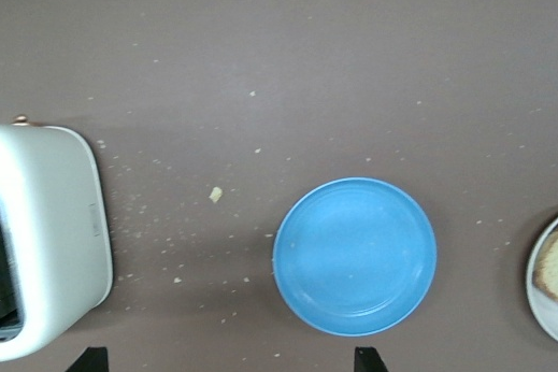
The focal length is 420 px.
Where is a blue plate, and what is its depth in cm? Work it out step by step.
Location: (355, 253)
Opposite edges: (297, 314), (412, 199)
Apparent size = sqrt((412 - 297)^2 + (314 - 199)^2) = 163 px
Physical size: about 19.9 cm
Depth = focal length * physical size / apparent size = 420 * 19.9 / 163 = 51.3 cm
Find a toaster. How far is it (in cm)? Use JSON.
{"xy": [17, 183], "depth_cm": 36.6}
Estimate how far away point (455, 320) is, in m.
0.540
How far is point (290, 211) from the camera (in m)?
0.500
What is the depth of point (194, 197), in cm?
52.6
